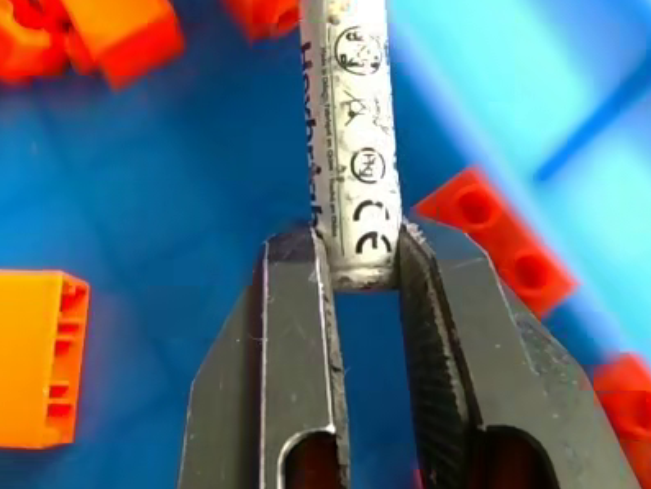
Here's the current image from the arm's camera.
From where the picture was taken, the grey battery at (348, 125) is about 9.5 cm away.
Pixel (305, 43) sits 10.0 cm from the camera.
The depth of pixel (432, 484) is 6.9 cm.
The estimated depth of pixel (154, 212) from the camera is 13.8 cm.
